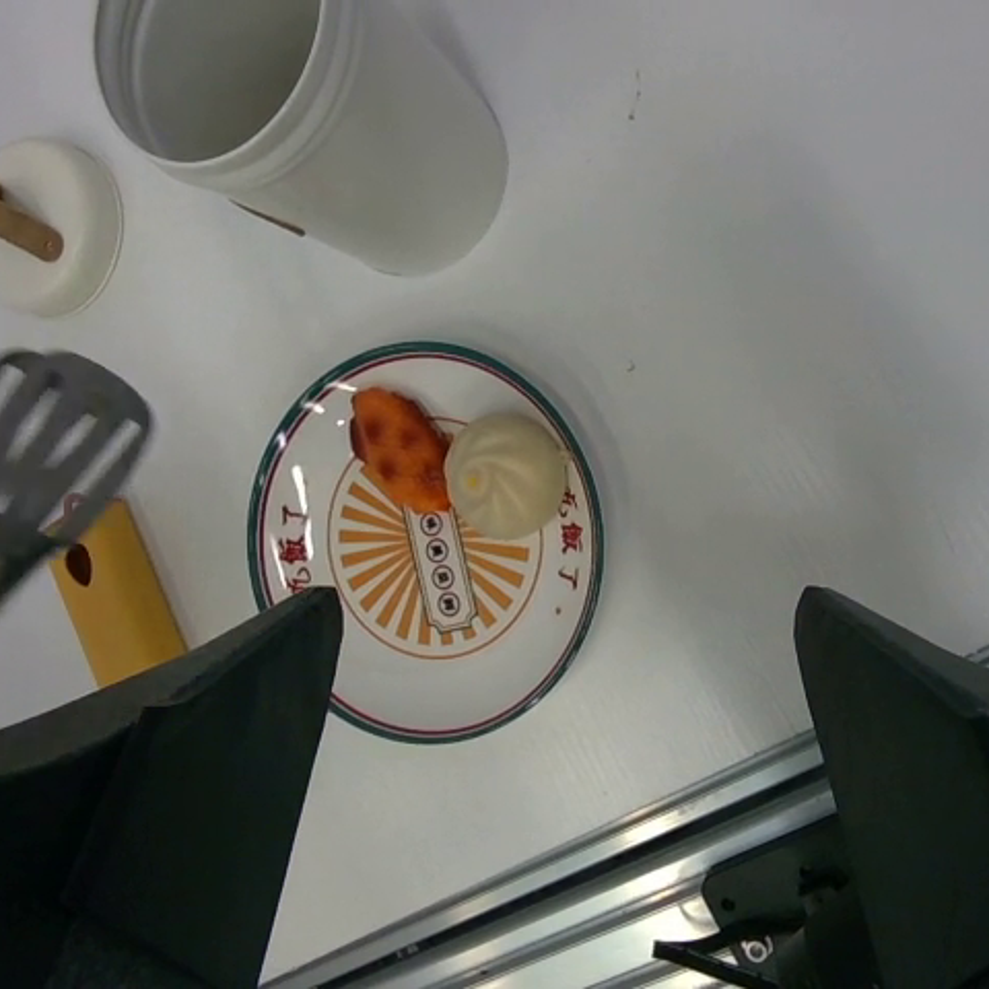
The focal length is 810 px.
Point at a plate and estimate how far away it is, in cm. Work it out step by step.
Pixel: (464, 623)
Endpoints: (317, 379), (541, 696)
Apparent size = √((541 - 317)² + (696 - 379)²) = 388 px
Actual size ≈ 19.8 cm
Depth = focal length × actual size / apparent size = 810 × 19.8 / 388 = 41.3 cm
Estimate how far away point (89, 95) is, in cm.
49.3
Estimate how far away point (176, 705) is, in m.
0.090
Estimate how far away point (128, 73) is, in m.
0.306
